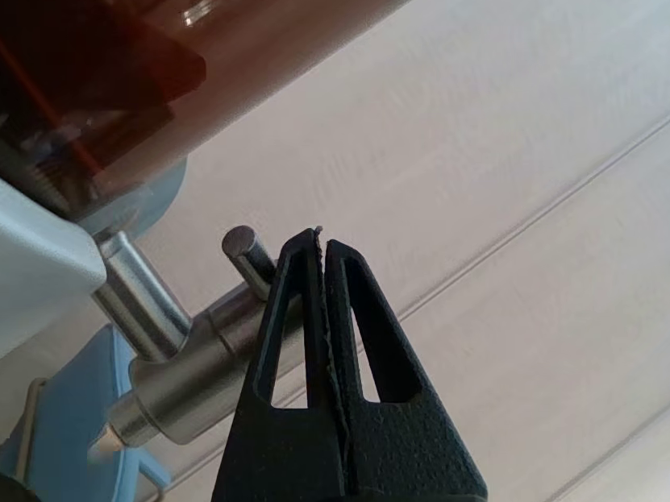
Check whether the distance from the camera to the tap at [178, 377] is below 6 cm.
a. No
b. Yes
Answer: a. No
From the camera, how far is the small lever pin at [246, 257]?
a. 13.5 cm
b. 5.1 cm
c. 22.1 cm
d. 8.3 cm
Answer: a. 13.5 cm
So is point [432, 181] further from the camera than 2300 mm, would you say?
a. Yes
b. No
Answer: b. No
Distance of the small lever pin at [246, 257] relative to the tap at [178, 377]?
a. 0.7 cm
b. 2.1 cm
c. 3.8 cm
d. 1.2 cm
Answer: c. 3.8 cm
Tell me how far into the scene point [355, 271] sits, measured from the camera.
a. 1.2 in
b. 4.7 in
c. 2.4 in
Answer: b. 4.7 in
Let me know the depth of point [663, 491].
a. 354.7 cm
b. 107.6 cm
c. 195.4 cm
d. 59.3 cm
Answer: b. 107.6 cm
